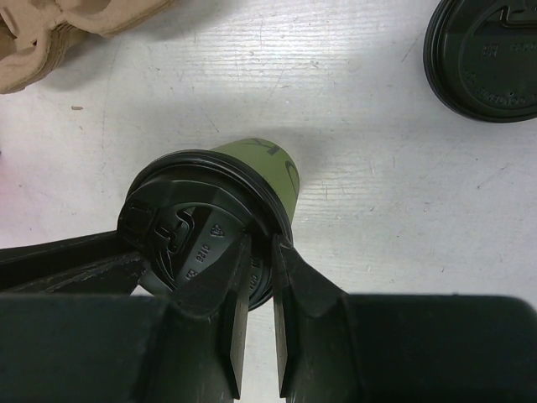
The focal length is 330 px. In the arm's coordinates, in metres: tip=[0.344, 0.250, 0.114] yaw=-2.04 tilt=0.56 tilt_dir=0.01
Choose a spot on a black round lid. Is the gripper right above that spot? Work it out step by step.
Black round lid: pixel (480, 54)
Spot straight below the gripper: (260, 241)
Offset right in the picture ≈ 0.097 m
Offset up in the picture ≈ 0.082 m
Picture right, in the arm's axes = (cos(yaw), sin(yaw)) = (cos(-2.04), sin(-2.04)) = (-0.452, -0.892)
Picture up, in the arm's axes = (-sin(yaw), cos(yaw)) = (0.892, -0.452)
Move = offset right × picture right + offset up × picture up = 0.097 × (-0.452, -0.892) + 0.082 × (0.892, -0.452) = (0.029, -0.124) m
New position = tip + move = (0.344, 0.250) + (0.029, -0.124) = (0.373, 0.126) m
Distance to move = √(0.029² + (-0.124)²) = 0.127 m
Lined up (within 0.02 m)? 0.127 ≥ 0.02, so no
